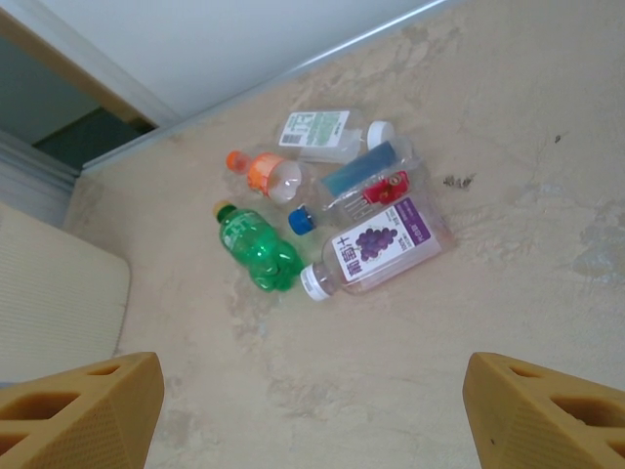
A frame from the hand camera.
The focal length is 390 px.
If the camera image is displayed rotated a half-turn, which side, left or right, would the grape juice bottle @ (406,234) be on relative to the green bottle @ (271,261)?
left
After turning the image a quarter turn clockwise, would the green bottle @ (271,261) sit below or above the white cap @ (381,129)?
above
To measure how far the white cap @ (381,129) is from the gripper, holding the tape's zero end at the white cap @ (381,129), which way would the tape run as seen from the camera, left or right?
left
